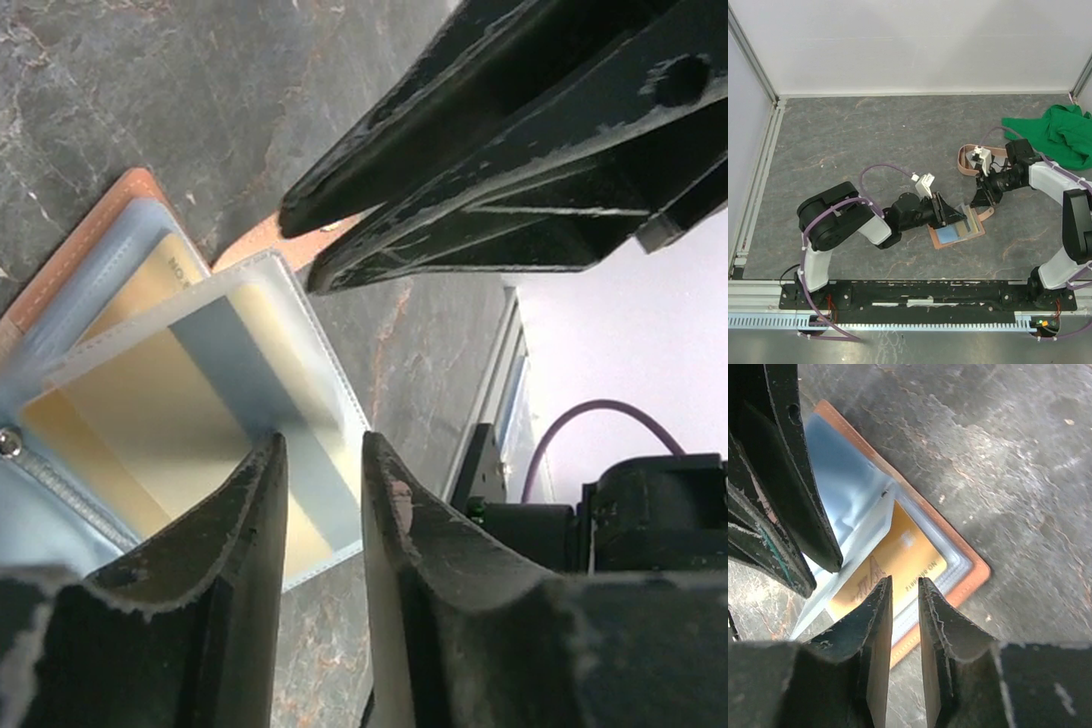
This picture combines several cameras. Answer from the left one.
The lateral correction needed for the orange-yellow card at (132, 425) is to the left.
